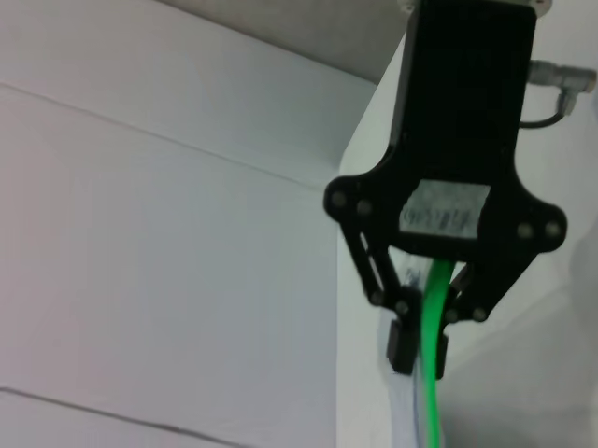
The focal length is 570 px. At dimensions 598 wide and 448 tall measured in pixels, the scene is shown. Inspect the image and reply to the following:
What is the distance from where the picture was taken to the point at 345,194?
0.150 metres

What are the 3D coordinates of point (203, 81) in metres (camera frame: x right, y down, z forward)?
(-0.148, -0.240, 0.944)

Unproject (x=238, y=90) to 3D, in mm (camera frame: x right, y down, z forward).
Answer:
(-91, -230, 959)

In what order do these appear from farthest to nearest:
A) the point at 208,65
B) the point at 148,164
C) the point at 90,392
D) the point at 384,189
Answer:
the point at 208,65
the point at 148,164
the point at 90,392
the point at 384,189

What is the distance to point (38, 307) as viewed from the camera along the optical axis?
0.559m

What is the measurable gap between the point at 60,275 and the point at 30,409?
0.150 m

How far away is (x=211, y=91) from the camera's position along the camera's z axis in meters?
0.931

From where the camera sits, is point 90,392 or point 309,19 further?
point 309,19

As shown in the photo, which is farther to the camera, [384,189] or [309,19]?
[309,19]

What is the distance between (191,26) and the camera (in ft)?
3.475

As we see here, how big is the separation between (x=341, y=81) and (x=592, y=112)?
34.01 inches

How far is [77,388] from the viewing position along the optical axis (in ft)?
1.685

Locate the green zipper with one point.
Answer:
(431,400)

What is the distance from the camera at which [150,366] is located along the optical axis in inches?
21.76

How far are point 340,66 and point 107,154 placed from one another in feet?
1.825

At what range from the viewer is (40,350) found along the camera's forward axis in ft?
1.733

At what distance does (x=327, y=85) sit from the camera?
3.520ft

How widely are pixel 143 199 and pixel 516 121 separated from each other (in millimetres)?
614
